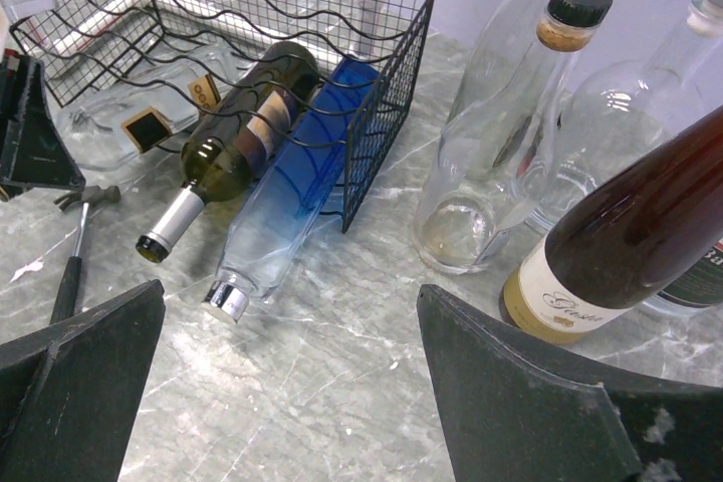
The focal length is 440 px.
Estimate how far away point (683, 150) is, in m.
0.22
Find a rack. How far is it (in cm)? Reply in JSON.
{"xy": [94, 37], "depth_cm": 59.5}
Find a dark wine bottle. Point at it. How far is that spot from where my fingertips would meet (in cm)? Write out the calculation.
Where the fingertips would meet: pixel (288, 293), depth ≈ 14.9 cm
Dark wine bottle: pixel (642, 228), depth ≈ 24.6 cm
Forward = object depth - fingertip depth = 24.6 - 14.9 = 9.7 cm
Right of the fingertips ≈ 19.8 cm
Down from the fingertips ≈ -2.5 cm
Total distance = √(forward² + right² + down²) = √(9.7² + 19.8² + (-2.5)²) = 22.2 cm
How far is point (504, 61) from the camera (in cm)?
36.0
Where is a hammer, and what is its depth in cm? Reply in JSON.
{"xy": [88, 200], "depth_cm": 46.4}
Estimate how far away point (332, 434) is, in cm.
35.4
